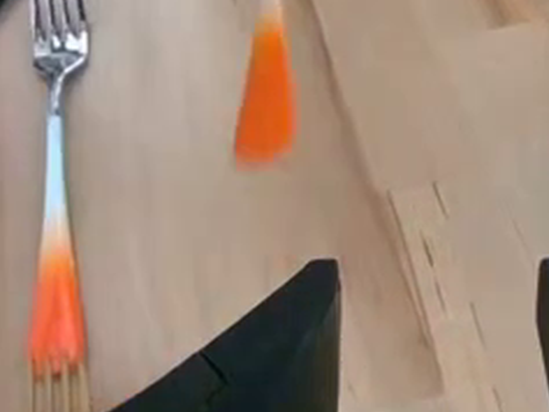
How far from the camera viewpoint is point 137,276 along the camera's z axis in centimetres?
25.4

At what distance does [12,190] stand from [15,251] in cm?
2.5

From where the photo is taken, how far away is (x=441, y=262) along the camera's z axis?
0.812ft

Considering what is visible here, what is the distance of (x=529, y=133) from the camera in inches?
10.74

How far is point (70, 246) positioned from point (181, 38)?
99mm

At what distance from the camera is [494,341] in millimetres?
232

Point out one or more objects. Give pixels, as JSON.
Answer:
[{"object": "orange-handled utensil", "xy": [262, 84]}]

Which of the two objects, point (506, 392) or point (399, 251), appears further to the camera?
point (399, 251)

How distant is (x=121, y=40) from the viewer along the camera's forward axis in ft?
1.018

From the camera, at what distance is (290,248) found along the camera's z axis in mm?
255

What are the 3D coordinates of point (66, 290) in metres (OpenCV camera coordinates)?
(-0.064, 0.026, 0.251)

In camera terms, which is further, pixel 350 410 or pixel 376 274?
pixel 376 274

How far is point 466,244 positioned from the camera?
250mm

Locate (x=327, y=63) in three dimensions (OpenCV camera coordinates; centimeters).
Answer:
(2.2, -5.7, 29.7)

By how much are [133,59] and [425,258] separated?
0.463ft

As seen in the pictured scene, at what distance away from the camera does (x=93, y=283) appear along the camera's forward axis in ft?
0.833

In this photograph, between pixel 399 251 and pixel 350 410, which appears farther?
pixel 399 251

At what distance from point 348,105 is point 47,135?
0.110 m
